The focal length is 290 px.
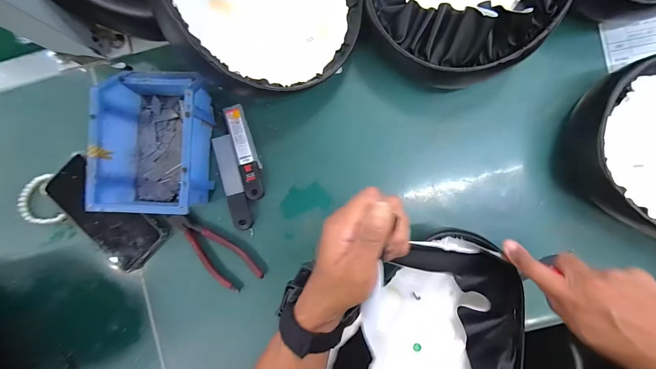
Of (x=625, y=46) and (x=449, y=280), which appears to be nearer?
(x=449, y=280)

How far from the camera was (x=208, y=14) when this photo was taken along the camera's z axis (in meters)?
0.300

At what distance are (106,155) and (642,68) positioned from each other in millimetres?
631

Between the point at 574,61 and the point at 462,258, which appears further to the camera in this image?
the point at 574,61

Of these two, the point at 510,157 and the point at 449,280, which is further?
the point at 510,157

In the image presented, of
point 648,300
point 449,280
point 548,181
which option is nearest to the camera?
point 648,300

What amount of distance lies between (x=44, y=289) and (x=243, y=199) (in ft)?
1.080

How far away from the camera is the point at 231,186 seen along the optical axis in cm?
39.8

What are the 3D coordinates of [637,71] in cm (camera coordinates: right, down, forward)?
(34.4, -12.5, 32.7)

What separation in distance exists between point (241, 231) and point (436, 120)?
30.5 cm

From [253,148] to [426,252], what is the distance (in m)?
0.256

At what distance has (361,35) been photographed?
0.388 metres

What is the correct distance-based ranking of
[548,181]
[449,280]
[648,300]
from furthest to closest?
[548,181], [449,280], [648,300]

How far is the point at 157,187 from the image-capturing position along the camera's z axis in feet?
1.330

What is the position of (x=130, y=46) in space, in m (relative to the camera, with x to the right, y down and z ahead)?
(-0.280, -0.196, 0.418)

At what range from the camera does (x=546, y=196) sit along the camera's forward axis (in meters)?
0.387

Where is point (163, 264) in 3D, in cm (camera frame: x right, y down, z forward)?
(-22.9, 11.1, 41.0)

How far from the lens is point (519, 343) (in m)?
0.318

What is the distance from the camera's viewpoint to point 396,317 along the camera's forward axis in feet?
1.132

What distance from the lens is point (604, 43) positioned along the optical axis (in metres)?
0.391

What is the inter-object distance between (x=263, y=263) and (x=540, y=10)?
444 millimetres

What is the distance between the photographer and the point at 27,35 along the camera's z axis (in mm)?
334

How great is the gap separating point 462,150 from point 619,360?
0.838ft
